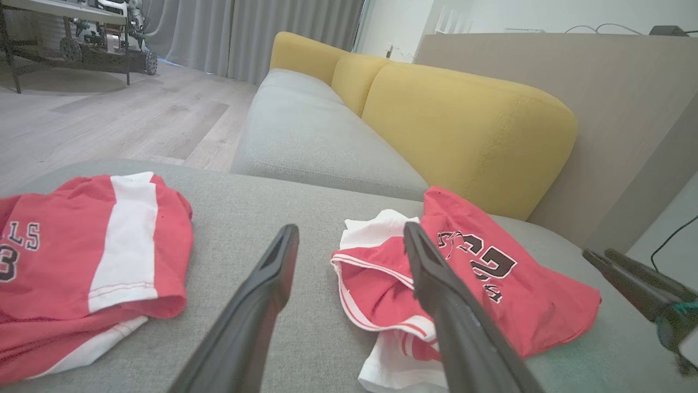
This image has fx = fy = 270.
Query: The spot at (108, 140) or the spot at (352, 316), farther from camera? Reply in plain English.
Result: When the spot at (108, 140) and the spot at (352, 316) are compared by camera distance, the farther is the spot at (108, 140).
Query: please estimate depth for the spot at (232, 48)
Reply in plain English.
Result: The depth of the spot at (232, 48) is 3.10 metres.
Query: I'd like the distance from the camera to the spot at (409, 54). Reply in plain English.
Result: Relative to the camera, the spot at (409, 54) sits at a depth of 1.85 metres.
